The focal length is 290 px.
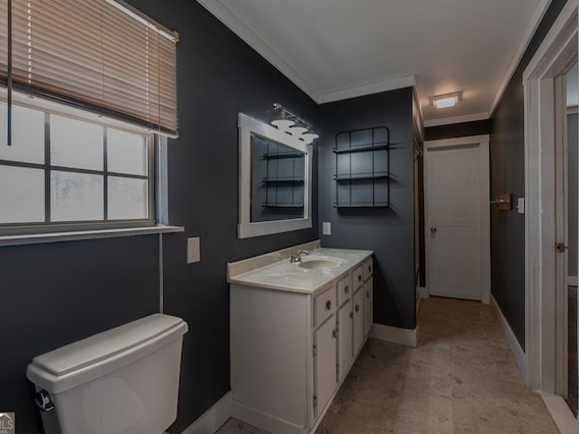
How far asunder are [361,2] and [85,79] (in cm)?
155

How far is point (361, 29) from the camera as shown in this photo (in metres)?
1.96

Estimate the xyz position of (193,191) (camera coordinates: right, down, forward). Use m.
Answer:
(-0.51, -0.14, 1.50)

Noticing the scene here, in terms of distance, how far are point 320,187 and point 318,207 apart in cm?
21

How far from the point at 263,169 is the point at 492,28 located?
1843 millimetres

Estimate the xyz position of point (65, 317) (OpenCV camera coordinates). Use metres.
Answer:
(-0.80, 0.36, 0.98)

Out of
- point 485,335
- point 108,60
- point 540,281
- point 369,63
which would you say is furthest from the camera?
point 485,335

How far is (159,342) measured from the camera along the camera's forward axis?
1079mm

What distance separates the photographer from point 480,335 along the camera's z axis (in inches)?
115

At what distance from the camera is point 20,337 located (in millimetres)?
871

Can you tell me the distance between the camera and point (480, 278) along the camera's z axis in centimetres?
393

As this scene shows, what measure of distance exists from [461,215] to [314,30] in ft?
10.7

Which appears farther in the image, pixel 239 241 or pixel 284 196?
pixel 284 196

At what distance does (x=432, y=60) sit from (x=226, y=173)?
6.47 ft

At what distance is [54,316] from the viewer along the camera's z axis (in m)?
0.95

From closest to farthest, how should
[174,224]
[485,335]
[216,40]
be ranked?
[174,224] → [216,40] → [485,335]

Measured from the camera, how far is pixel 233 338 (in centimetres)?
173

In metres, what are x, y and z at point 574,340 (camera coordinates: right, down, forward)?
(2.43, 1.06, 2.58)

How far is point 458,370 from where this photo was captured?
2287mm

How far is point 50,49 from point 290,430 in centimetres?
197

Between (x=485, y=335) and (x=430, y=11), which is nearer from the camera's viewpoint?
(x=430, y=11)

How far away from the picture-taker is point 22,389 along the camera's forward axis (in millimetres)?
878

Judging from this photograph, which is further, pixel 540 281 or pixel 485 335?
pixel 485 335
